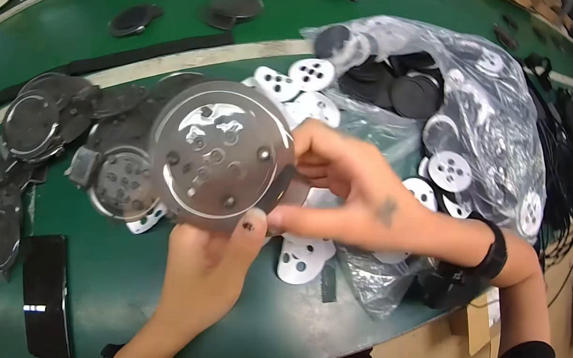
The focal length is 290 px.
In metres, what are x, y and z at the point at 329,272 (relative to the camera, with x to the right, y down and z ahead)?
(0.049, 0.100, 0.296)

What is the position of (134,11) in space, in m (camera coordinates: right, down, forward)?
(-0.260, -0.310, 0.402)

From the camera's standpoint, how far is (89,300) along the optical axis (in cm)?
24.0

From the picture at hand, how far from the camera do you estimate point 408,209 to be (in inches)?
7.01

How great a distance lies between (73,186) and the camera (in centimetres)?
28.2

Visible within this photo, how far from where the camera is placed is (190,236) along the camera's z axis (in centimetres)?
16.8

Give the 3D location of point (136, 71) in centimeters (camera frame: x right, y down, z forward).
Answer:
(-21.5, -16.2, 36.0)

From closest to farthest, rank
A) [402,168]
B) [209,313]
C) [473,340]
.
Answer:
[209,313] → [402,168] → [473,340]

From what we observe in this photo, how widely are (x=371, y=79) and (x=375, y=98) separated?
0.092ft

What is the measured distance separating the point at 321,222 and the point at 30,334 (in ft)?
1.168

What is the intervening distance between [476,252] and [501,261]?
45 millimetres

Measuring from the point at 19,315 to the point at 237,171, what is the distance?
337mm

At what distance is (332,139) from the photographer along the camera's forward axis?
6.57 inches

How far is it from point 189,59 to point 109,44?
463mm

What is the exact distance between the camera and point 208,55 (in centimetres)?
38.5

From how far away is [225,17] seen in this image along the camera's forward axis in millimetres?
406

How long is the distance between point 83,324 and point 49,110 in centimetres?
26.3

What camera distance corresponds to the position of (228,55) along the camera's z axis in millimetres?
388

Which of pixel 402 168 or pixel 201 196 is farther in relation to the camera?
pixel 402 168

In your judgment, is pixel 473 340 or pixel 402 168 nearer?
pixel 402 168

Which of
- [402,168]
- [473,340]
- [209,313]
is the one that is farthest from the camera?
[473,340]

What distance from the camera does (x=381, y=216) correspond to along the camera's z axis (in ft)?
0.559
